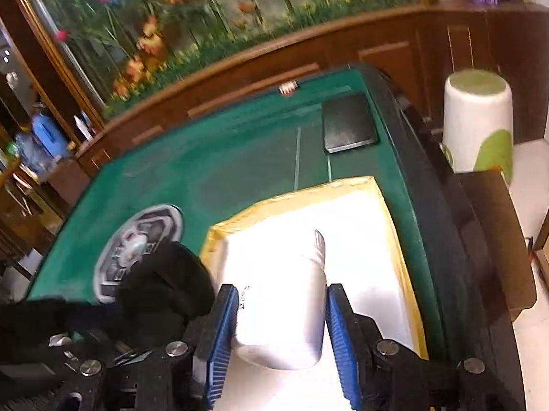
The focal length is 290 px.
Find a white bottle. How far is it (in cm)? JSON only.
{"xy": [282, 310], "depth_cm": 9.2}
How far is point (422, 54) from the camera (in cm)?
105.3
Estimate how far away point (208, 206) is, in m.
0.416
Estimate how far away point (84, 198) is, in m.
0.694
